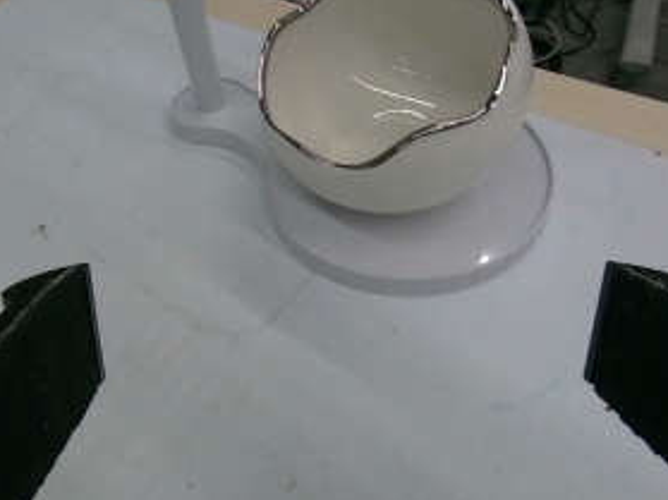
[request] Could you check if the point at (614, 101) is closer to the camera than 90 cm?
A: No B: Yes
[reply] B
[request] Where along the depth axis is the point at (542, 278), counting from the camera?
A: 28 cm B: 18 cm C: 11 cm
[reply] A
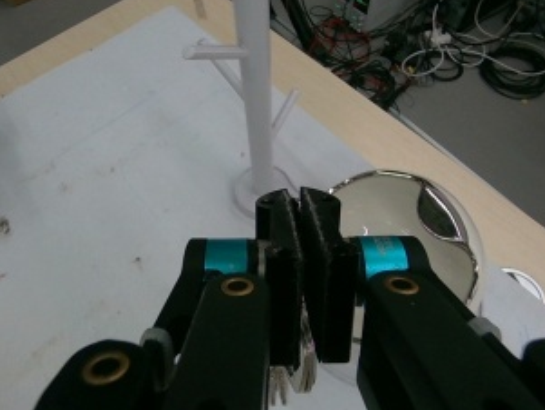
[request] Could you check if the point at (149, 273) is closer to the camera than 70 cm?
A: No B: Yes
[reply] B
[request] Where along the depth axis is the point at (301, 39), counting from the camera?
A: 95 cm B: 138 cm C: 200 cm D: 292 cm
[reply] B
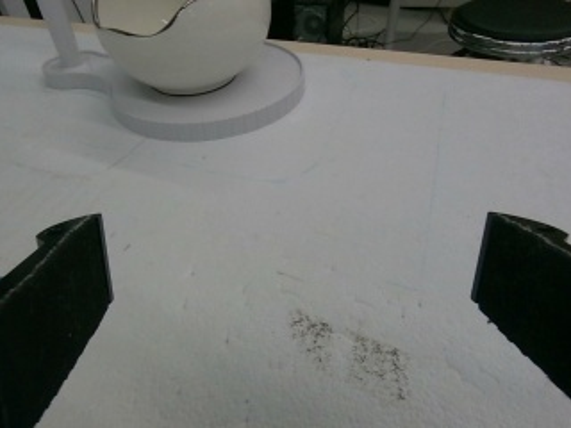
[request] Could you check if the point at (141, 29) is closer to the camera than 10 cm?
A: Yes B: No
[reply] B
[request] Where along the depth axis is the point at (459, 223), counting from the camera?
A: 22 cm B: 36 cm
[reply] A
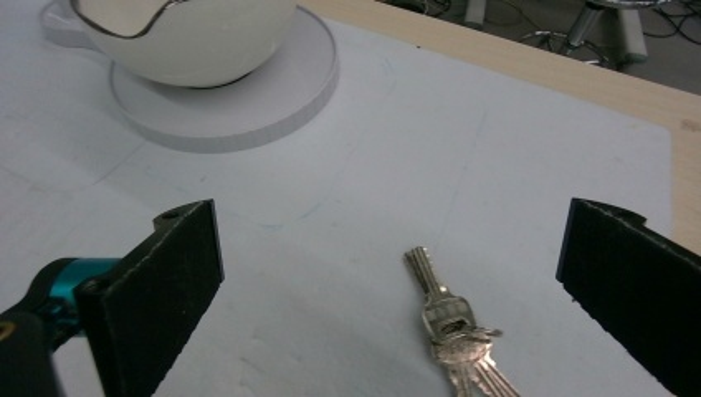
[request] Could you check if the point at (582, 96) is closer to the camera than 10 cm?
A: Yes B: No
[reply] B
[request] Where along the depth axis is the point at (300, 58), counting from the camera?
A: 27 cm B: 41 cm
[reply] A
